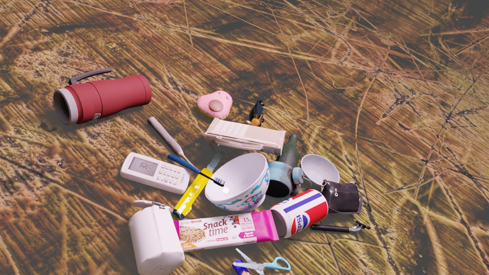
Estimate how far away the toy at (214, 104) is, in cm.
94.3
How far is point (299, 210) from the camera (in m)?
0.713
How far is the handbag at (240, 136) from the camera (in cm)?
76.4
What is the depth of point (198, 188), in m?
0.751
